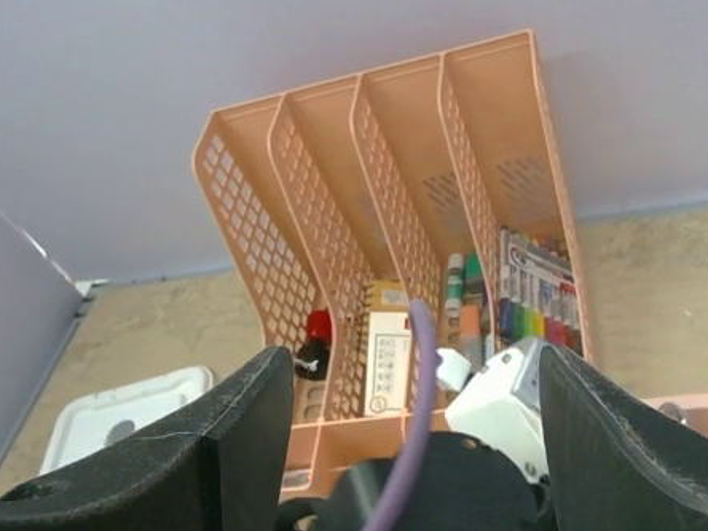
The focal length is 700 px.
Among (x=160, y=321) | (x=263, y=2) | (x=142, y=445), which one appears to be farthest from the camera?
(x=160, y=321)

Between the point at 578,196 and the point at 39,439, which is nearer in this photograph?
the point at 578,196

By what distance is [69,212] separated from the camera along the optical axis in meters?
0.996

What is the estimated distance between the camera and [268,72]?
75.5cm

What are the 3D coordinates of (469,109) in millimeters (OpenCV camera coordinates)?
(110, -146, 647)

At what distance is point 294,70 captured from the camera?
2.451 feet

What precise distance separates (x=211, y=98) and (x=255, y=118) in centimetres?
12.3

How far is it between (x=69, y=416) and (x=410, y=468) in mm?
758

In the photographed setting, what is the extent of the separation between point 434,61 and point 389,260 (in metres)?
0.256

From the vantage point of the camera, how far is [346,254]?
76.0 centimetres

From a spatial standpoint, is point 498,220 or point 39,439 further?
point 39,439

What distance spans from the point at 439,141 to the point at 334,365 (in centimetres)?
24.2

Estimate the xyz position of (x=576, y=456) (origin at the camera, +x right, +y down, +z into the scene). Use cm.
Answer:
(3.6, 3.1, 10.8)

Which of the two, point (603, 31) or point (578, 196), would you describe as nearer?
point (603, 31)

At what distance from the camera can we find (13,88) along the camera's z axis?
84.9 cm

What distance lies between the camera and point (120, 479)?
81 mm

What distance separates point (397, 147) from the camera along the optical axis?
2.264 ft

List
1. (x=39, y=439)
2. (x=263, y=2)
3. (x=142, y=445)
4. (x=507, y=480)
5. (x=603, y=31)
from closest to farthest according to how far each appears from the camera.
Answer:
(x=142, y=445)
(x=507, y=480)
(x=603, y=31)
(x=263, y=2)
(x=39, y=439)

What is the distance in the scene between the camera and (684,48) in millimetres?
632

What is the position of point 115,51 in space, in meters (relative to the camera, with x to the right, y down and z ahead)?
(-0.253, -0.229, 0.778)

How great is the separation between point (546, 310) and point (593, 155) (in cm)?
19.9

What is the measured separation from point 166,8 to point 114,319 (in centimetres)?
46.4

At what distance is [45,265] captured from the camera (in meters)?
1.082
